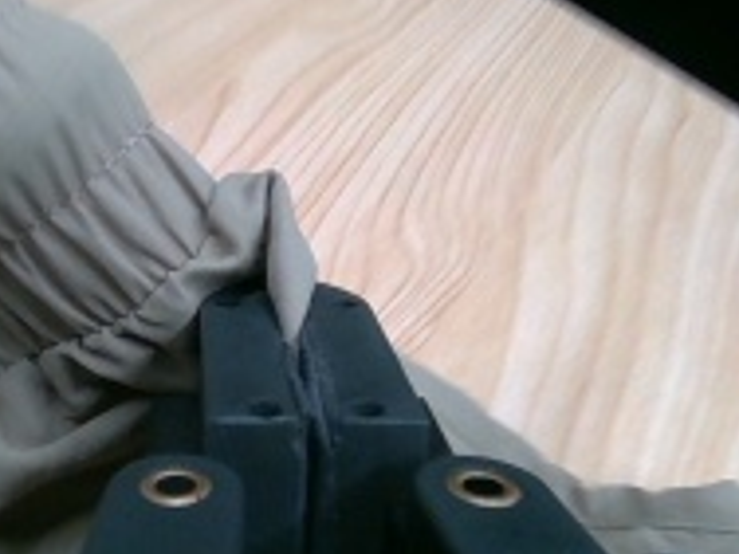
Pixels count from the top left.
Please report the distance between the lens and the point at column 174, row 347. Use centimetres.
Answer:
12.2 centimetres.
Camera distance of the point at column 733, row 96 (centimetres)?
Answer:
42.7 centimetres.
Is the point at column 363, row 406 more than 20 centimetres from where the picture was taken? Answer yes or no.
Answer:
No.
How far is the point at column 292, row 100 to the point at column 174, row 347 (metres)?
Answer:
0.169 metres.
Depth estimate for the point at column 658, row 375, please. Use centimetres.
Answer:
26.4 centimetres.
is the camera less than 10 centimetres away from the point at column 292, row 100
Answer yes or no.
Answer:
No.
